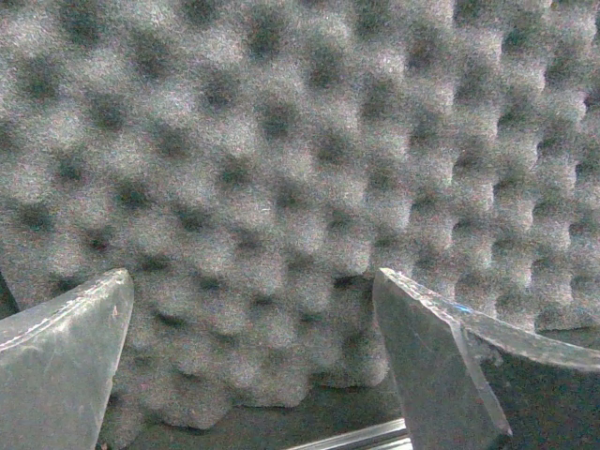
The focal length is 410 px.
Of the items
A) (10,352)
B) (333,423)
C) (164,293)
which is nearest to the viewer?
(10,352)

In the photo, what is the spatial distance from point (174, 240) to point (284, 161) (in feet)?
0.136

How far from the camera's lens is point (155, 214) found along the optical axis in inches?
4.69

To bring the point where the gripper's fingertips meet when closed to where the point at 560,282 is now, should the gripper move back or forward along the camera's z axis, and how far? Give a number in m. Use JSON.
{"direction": "forward", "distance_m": 0.019}

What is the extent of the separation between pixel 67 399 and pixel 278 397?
7.6cm

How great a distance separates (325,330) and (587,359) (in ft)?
0.282

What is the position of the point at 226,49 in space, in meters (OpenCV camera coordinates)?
(-0.021, -0.049, 0.111)

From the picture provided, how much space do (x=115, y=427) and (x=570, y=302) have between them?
0.181 meters

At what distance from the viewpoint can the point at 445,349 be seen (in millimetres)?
97

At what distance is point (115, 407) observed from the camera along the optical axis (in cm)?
13.5

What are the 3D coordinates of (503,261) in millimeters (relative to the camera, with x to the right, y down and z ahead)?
(75, 13, 157)

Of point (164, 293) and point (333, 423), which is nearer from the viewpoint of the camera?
point (164, 293)

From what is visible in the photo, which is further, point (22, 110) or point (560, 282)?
point (560, 282)

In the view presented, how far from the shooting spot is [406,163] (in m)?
0.132

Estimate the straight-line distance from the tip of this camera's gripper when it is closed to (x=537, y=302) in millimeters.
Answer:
112

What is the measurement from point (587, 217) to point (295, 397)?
4.99 inches

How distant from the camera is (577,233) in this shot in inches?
6.39

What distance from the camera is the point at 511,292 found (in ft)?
0.532

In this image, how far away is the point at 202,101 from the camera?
11.4 cm

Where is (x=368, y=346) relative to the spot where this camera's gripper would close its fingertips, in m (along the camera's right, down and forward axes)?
(0.043, 0.026, 0.004)

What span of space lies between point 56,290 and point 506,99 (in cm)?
15.3

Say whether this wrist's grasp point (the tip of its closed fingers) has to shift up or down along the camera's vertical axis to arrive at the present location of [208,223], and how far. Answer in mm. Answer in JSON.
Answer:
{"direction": "up", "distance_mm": 20}

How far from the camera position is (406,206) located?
0.450 ft

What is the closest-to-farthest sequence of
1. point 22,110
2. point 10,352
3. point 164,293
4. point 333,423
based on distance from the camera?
point 10,352, point 22,110, point 164,293, point 333,423

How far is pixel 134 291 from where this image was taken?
12.7 centimetres

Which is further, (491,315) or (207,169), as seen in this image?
(491,315)

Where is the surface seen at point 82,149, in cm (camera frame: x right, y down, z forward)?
(-6.2, -2.1, 10.9)
